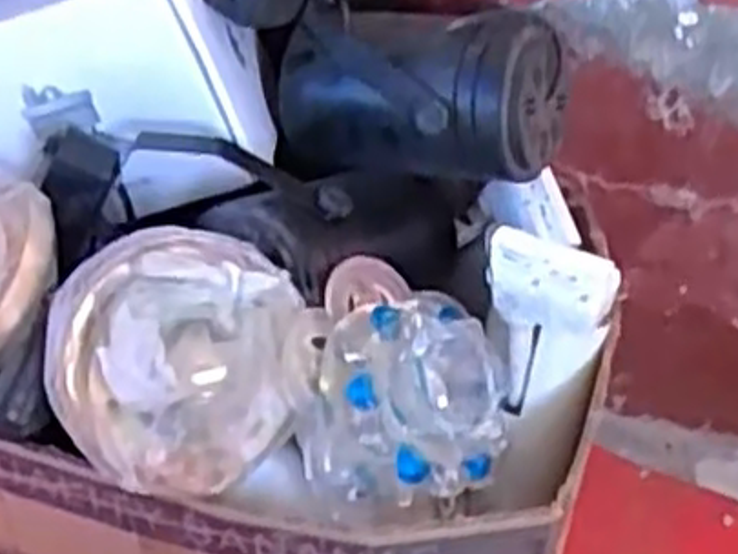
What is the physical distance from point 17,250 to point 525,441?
318 millimetres

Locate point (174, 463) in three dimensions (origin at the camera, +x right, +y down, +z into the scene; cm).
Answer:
(-10.0, 9.7, 63.1)

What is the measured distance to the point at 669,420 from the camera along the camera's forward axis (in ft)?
3.354

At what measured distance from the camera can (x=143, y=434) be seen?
0.635 metres

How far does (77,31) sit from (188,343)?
20.6 cm

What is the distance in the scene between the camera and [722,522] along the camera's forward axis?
3.165ft

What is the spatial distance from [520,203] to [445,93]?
3.86 inches

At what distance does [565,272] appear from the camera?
660 mm

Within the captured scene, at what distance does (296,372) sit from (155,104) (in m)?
0.205

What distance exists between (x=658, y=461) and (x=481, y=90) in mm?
460

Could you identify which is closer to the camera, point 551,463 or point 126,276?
point 126,276

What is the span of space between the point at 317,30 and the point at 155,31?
0.354 feet

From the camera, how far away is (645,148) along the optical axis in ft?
2.747

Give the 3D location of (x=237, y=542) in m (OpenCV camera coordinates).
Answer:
(-0.072, 0.146, 0.667)

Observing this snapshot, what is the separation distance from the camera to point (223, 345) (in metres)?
0.634

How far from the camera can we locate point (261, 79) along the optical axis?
0.784 m

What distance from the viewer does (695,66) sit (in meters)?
0.783

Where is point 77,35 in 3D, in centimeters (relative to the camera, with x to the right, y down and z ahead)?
(-16.7, -13.9, 71.3)

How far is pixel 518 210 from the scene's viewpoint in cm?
77.2

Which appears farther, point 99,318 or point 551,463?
point 551,463

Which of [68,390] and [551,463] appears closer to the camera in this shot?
[68,390]
